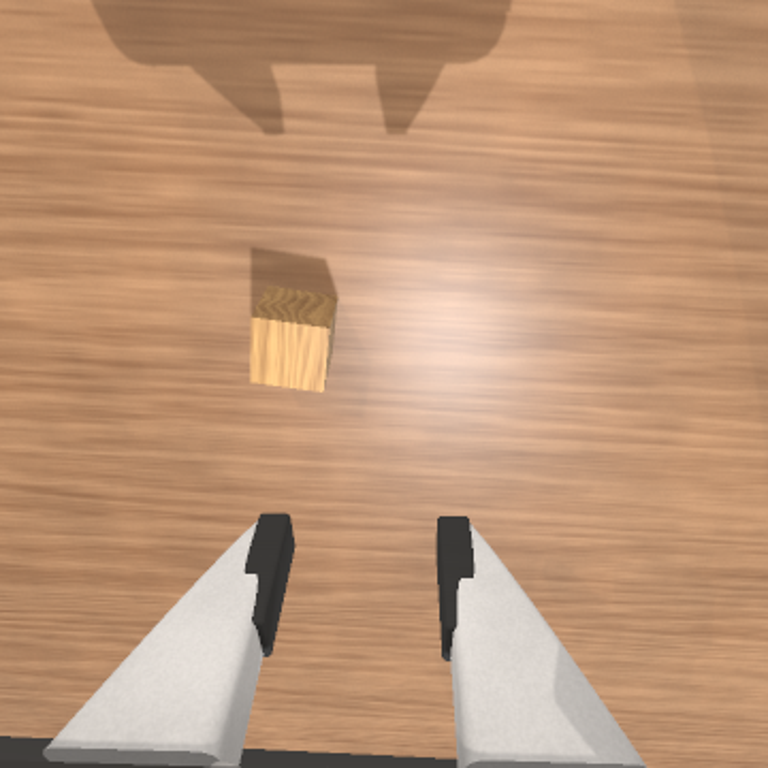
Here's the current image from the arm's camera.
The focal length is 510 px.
lateral correction for the block ... left
sideways alignment to the spot at <321, 190> (mm) ... left: 28
the spot at <321, 190> along-axis distance ahead of gripper (mm) ... 145
closest to end effector among the spot at <246, 190> and the spot at <176, 391> ... spot at <246, 190>
